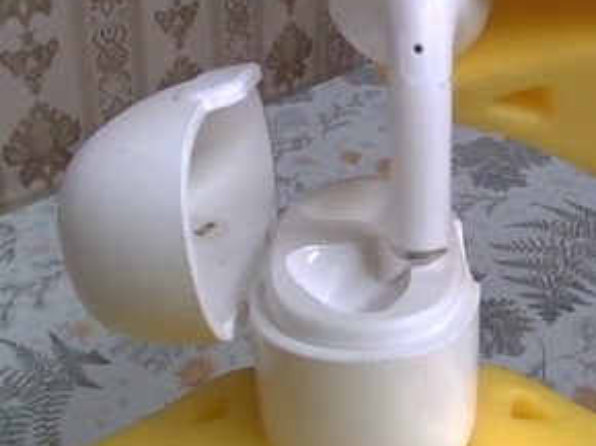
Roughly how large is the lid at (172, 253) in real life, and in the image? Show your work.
Real size: about 2.1 cm
Edge pixels: (152, 98), (185, 342)
Apparent size = sqrt((185 - 152)^2 + (342 - 98)^2) = 246 px
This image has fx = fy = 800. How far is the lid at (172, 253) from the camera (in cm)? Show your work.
Depth = focal length * real size / apparent size = 800 * 2.1 / 246 = 6.8 cm
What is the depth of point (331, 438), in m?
0.065
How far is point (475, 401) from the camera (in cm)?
7.3
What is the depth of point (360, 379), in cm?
6.3
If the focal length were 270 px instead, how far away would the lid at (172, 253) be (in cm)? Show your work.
Depth = focal length * real size / apparent size = 270 * 2.1 / 246 = 2.3 cm
